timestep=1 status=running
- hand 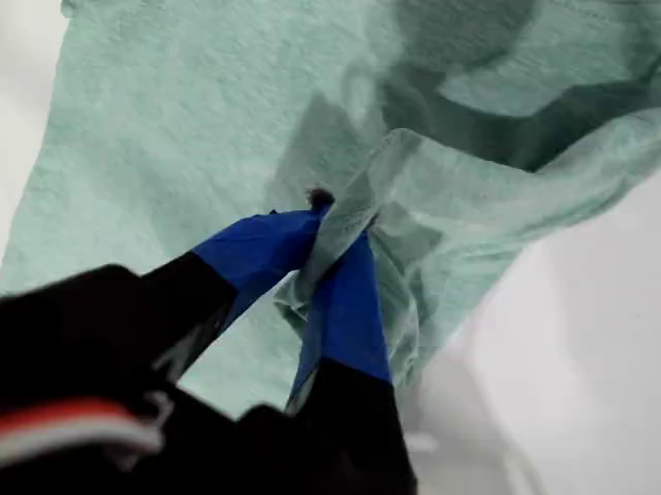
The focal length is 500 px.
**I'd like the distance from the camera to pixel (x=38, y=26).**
Approximately 290 millimeters

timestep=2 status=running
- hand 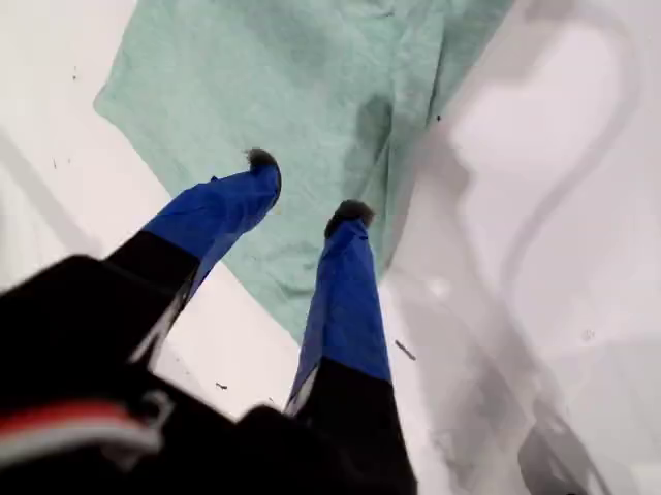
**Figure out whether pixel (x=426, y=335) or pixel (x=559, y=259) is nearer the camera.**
Pixel (x=559, y=259)

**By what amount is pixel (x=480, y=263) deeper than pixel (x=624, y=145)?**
Approximately 39 millimeters

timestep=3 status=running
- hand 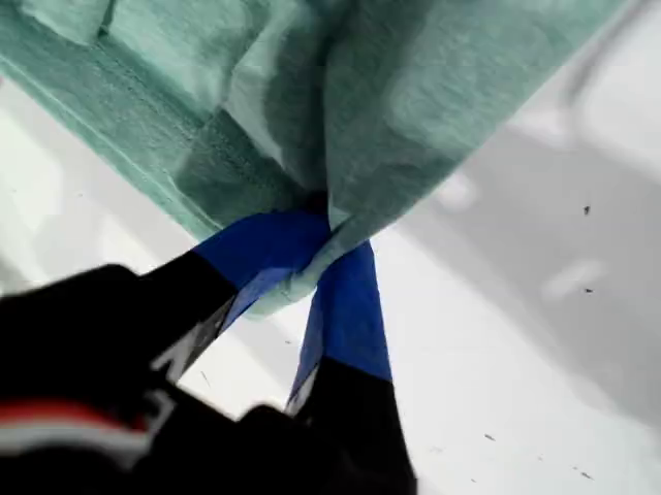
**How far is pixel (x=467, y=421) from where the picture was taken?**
Approximately 213 millimeters

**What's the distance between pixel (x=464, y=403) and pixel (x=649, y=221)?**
Approximately 108 millimeters

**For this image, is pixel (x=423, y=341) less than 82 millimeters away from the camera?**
Nope

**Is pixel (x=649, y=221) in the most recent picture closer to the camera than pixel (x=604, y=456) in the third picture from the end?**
Yep

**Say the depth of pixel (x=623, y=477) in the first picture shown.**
Approximately 211 millimeters

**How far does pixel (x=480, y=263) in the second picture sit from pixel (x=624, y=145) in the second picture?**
Approximately 89 millimeters

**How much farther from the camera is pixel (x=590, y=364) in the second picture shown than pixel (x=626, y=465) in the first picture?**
55 millimeters

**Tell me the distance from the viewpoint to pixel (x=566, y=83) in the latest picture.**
Approximately 121 millimeters

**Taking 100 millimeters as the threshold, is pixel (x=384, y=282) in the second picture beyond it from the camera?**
Yep

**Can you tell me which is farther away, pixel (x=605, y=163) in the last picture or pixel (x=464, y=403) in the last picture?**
Pixel (x=464, y=403) in the last picture

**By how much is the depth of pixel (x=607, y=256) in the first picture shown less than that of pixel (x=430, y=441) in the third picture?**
39 millimeters

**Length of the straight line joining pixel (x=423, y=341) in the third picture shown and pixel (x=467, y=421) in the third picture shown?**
Approximately 45 millimeters

